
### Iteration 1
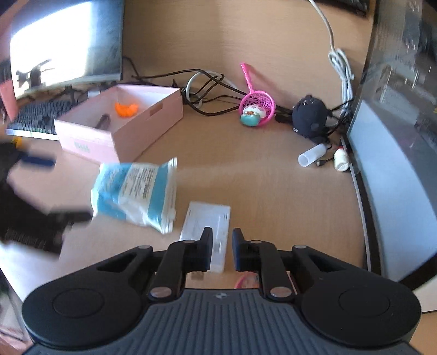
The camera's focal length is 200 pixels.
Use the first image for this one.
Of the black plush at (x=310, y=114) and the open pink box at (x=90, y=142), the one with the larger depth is the black plush.
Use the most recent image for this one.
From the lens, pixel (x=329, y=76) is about 37 centimetres away.

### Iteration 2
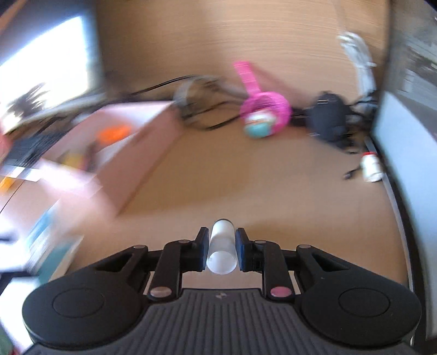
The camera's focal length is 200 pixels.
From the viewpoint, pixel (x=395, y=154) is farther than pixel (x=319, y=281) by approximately 14 centimetres.
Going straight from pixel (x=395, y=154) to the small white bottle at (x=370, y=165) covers 5 centimetres.
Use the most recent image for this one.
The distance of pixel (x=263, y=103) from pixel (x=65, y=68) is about 45 centimetres.

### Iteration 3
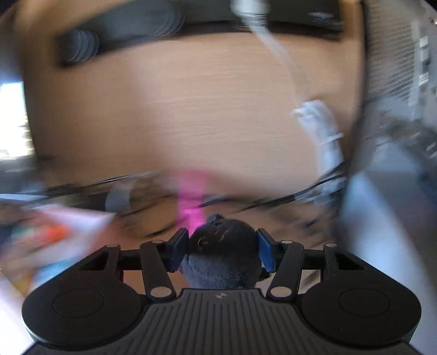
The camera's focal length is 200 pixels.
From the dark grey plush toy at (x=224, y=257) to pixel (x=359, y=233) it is 22 centimetres.
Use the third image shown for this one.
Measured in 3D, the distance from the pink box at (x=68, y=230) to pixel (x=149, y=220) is 17 centimetres.
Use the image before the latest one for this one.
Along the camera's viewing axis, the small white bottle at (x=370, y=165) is 24 centimetres out.
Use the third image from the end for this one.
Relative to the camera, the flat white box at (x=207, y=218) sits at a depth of 22 centimetres.
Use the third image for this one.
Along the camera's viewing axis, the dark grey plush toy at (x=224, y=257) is 11 centimetres out.
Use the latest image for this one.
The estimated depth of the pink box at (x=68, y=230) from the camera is 30 centimetres.
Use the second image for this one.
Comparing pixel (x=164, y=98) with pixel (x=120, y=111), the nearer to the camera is pixel (x=120, y=111).
